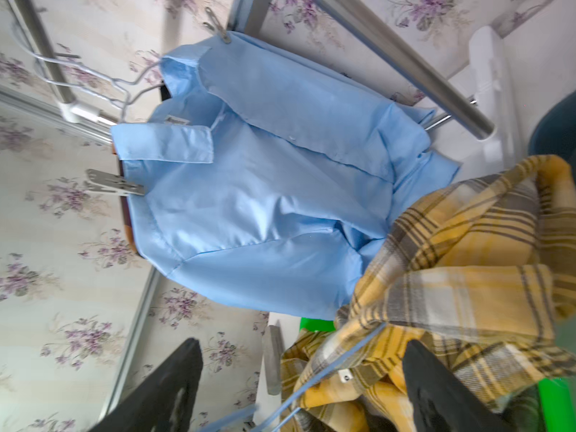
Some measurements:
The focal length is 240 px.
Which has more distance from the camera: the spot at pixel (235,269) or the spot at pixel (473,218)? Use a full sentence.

For the spot at pixel (473,218) versus the spot at pixel (235,269), the deeper object is the spot at pixel (235,269).

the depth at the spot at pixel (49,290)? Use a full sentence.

Measured from the camera, the spot at pixel (49,290) is 67.7 centimeters away.

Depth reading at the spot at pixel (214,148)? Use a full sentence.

Looking through the camera, the spot at pixel (214,148) is about 34.3 centimeters away.

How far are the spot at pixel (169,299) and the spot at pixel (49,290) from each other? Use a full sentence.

The spot at pixel (169,299) and the spot at pixel (49,290) are 29.0 centimeters apart.

